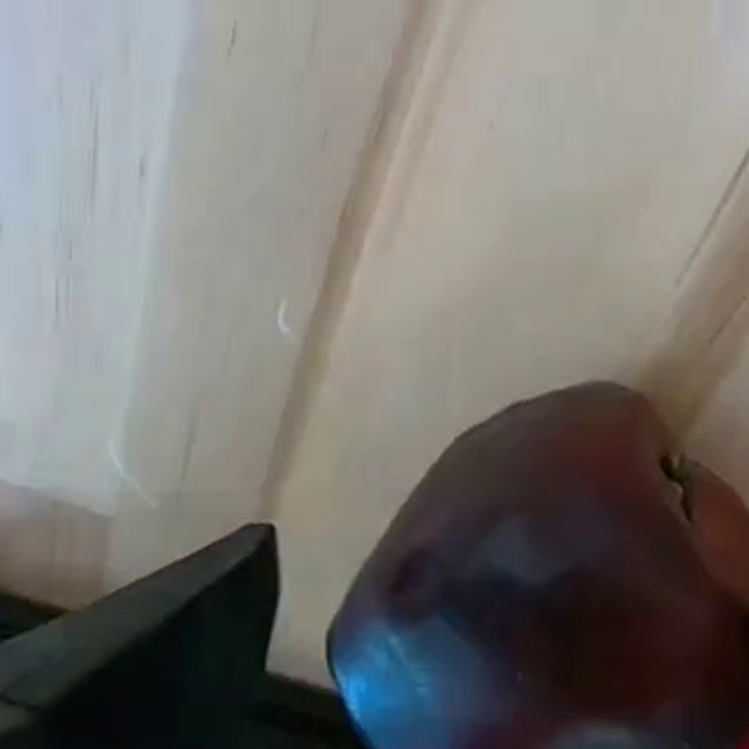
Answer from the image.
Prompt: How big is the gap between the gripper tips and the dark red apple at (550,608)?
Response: 9 mm

